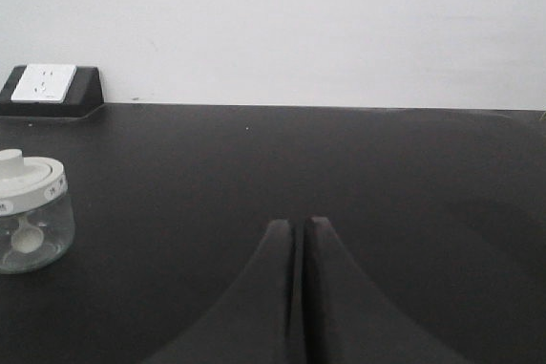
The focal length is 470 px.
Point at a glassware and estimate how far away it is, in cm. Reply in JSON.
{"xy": [27, 213], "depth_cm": 37.9}
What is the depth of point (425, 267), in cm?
42.3
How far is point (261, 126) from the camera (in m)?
0.763
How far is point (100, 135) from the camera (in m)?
0.717
